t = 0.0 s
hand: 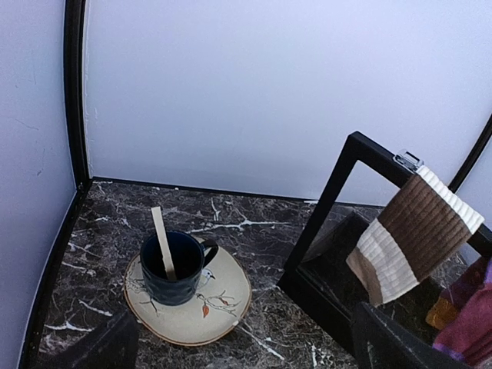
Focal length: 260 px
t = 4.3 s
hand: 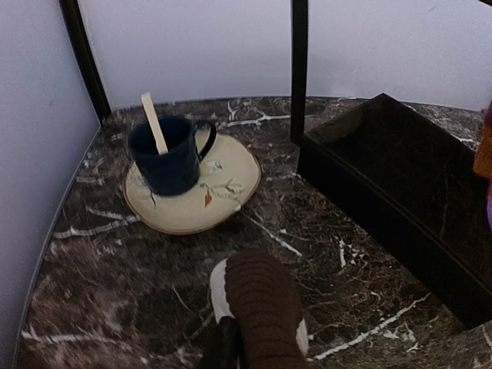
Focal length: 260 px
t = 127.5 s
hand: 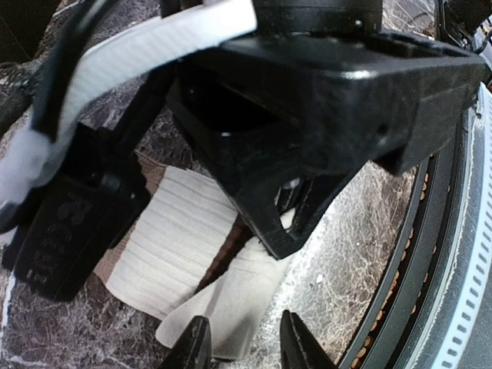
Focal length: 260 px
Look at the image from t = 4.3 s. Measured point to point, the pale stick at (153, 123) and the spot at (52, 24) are 34.1 cm apart.
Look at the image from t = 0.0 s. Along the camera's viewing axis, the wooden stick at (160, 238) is 36.3 cm out.
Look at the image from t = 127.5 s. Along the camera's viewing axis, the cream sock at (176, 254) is 12.9 cm out.
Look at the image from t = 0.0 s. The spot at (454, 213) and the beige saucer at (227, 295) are 34.4 cm apart.
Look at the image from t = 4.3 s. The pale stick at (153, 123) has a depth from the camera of 34.9 cm.
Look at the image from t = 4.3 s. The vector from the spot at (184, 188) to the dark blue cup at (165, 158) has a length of 6.8 cm.
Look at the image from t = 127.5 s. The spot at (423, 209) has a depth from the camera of 16.6 cm.
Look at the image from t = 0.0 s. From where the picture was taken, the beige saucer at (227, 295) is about 40.4 cm away.
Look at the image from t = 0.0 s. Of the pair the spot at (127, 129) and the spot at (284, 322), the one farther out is the spot at (127, 129).
